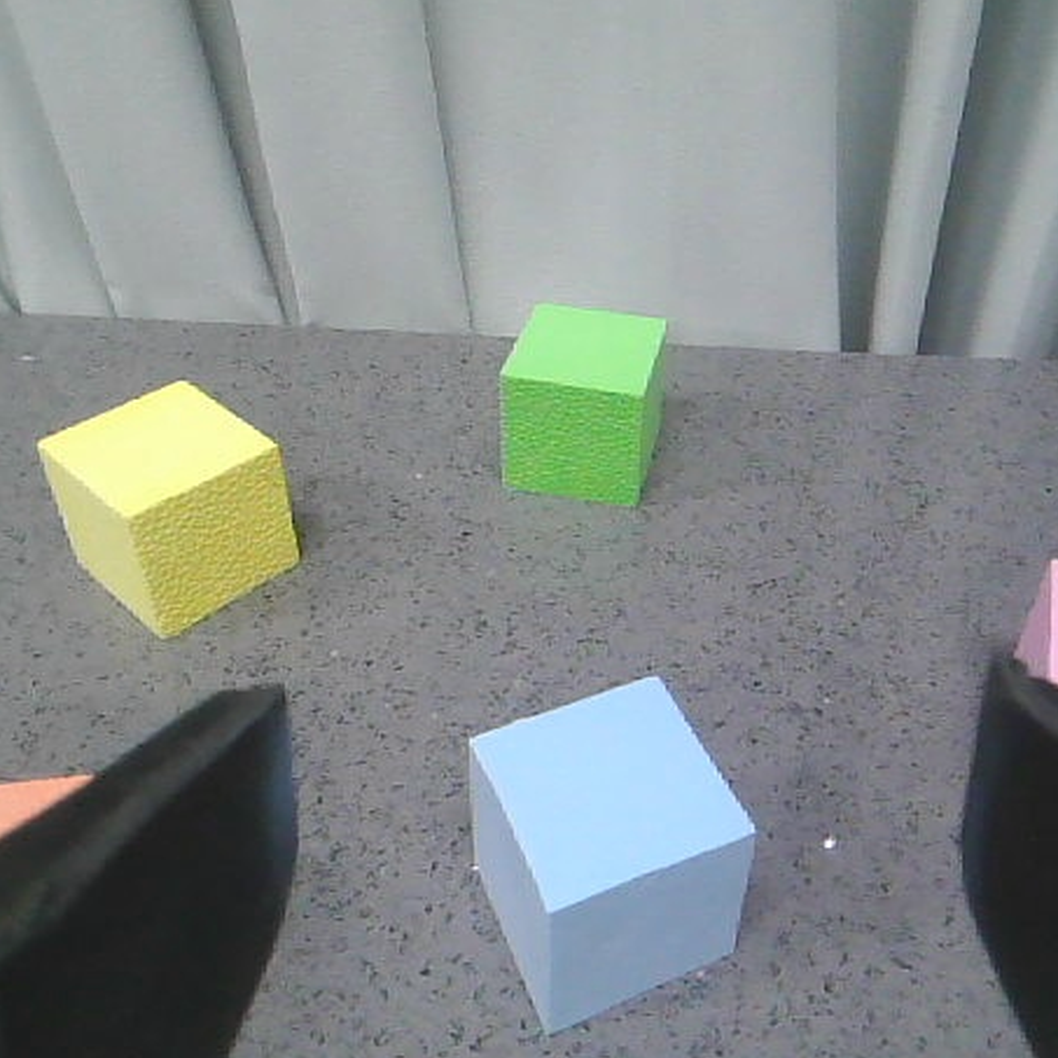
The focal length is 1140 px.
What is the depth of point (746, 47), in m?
0.513
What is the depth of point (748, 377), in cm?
58.4
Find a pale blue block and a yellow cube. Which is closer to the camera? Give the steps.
Pale blue block: pixel (610, 846), depth ≈ 29.5 cm
Yellow cube: pixel (169, 503), depth ≈ 39.7 cm
Comparison: 29.5 < 39.7
Closer: pale blue block
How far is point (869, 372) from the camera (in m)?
0.594
